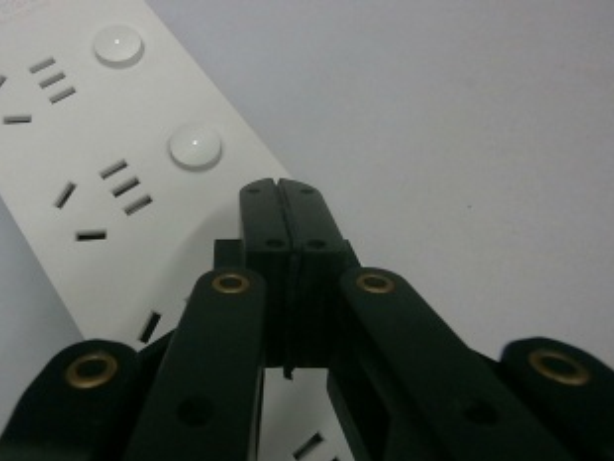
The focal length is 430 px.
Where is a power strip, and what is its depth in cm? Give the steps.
Location: (117, 149)
Edges: (2, 197), (205, 76)
Span in the image = sqrt((205 - 2)**2 + (197 - 76)**2) = 236 px
Physical span ~ 6.7 cm
Distance from the camera = focal length * physical span / span in the image = 430 * 6.7 / 236 = 12.2 cm
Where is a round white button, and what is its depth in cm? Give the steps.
Location: (117, 44)
Edges: (94, 46), (143, 46)
Span in the image = 143 - 94 = 49 px
Physical span ~ 1.5 cm
Distance from the camera = focal length * physical span / span in the image = 430 * 1.5 / 49 = 13.2 cm
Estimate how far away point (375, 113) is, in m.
0.166
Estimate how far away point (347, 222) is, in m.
0.149
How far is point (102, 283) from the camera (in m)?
0.107
